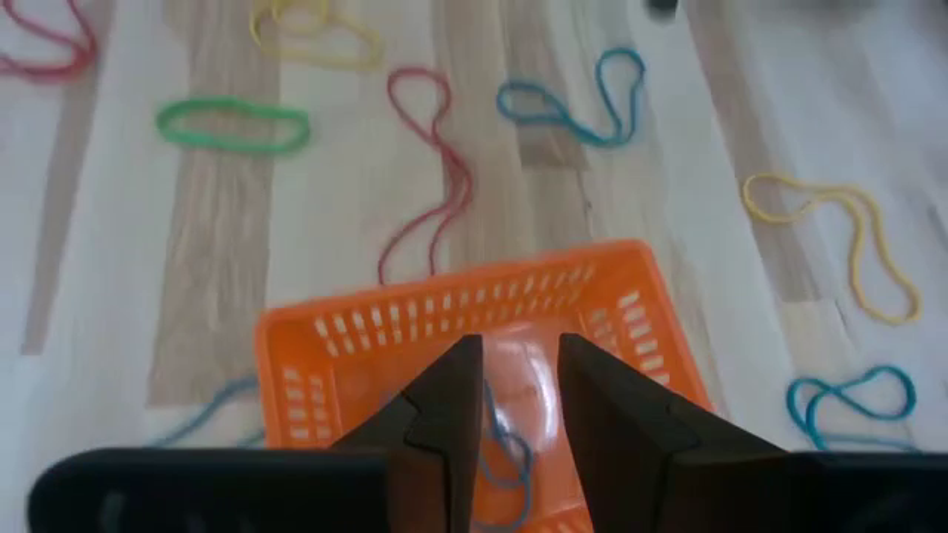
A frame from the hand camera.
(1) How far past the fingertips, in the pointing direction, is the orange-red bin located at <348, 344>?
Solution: 3.3 inches from the fingertips.
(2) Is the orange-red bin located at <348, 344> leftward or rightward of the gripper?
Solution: Easy: left.
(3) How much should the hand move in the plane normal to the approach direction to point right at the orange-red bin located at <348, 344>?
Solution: The gripper should go 2.6 inches to the left and 1.8 inches down.
